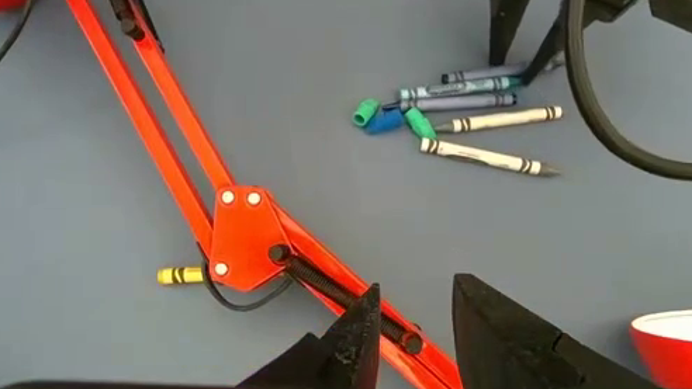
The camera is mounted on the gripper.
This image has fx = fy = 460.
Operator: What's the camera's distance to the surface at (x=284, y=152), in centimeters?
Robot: 29.3 centimeters.
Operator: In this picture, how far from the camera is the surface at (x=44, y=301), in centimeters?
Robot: 24.9 centimeters.
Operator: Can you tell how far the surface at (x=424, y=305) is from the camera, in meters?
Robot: 0.254 meters.
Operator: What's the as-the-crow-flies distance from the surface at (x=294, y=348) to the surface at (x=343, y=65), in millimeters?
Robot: 280 millimeters.
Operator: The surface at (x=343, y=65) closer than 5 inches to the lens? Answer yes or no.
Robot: No.
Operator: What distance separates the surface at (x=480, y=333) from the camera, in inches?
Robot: 3.2 inches.
